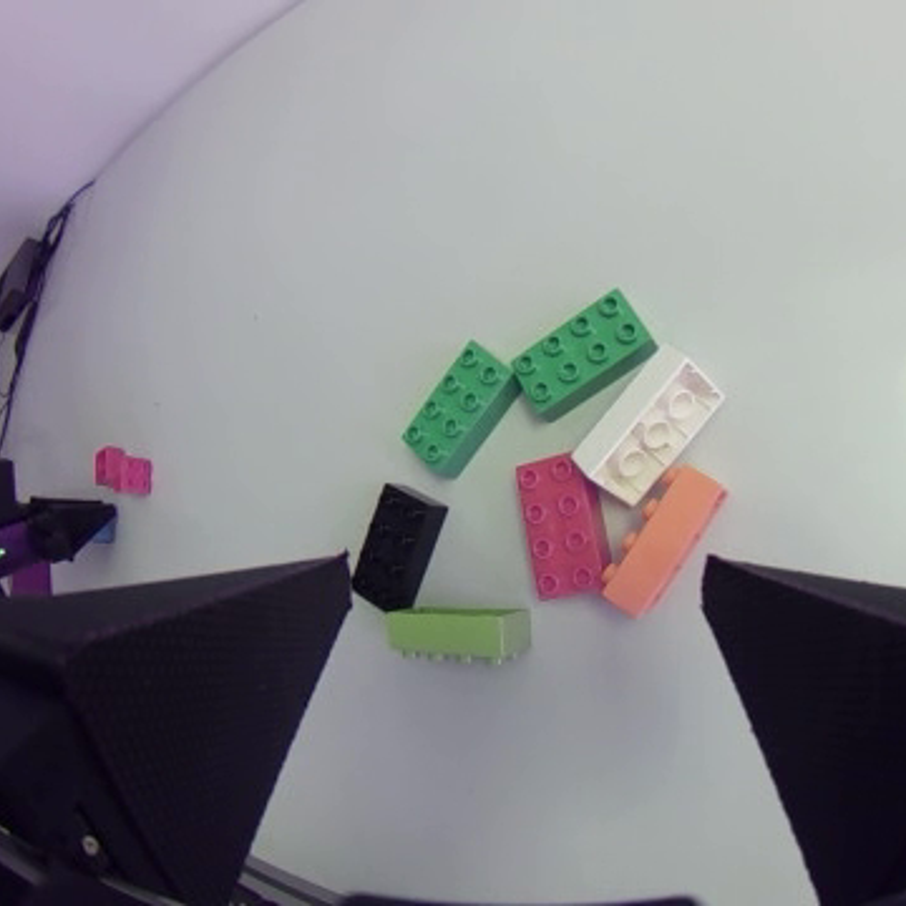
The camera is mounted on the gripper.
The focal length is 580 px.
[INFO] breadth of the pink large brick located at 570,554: 0.03 meters
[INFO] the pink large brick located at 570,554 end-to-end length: 0.06 meters
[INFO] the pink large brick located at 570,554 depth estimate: 0.24 meters
